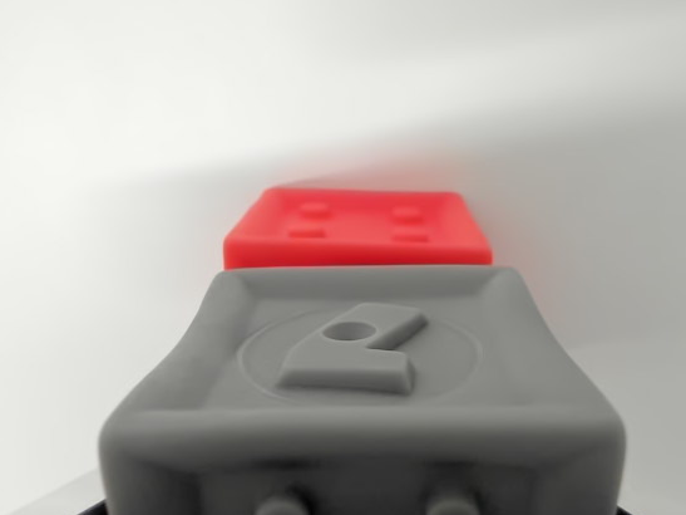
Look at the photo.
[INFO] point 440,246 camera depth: 4.9 inches.
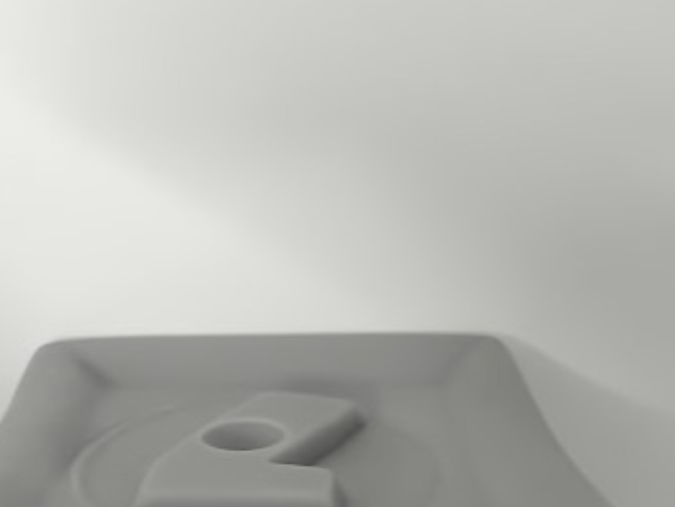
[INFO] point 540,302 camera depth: 4.6 inches.
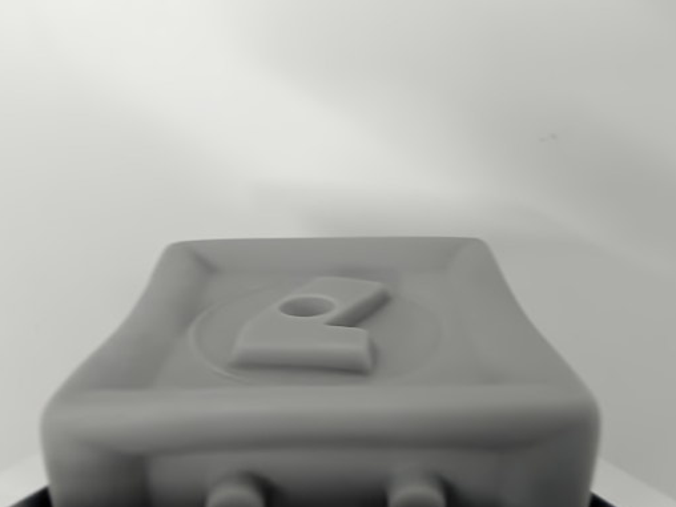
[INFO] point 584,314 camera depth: 6.7 inches.
